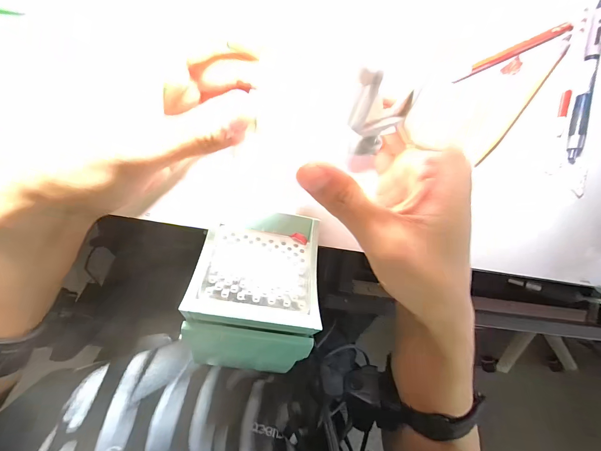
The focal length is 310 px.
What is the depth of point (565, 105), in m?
0.261
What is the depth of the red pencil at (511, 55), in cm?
25.3
